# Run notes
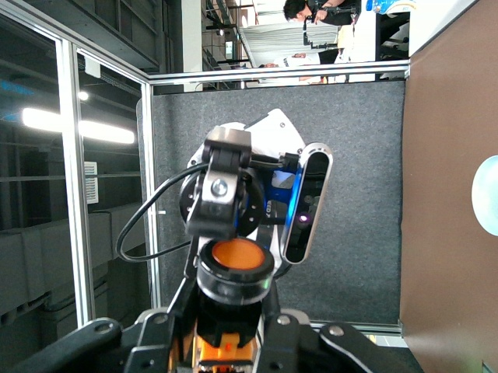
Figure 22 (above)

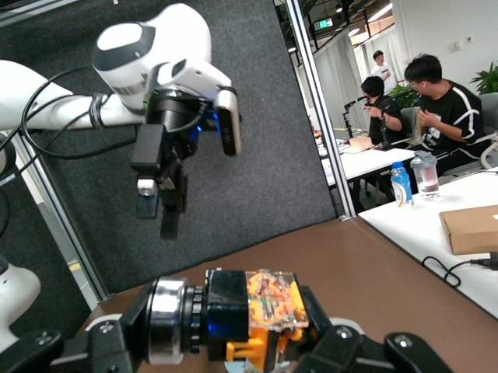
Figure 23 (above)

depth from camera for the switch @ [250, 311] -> About 0.123 m.
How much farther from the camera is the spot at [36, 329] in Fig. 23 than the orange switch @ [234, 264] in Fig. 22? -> 0.917 m.
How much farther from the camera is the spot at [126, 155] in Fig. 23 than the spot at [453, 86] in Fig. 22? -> 0.401 m.
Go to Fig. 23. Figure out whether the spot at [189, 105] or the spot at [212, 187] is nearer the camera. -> The spot at [189, 105].
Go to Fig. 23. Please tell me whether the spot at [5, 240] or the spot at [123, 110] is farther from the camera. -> The spot at [5, 240].
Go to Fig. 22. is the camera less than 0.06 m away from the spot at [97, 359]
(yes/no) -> No.
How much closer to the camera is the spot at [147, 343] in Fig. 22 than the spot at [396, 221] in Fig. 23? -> 1.056 m.
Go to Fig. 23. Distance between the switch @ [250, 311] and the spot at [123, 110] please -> About 0.429 m.
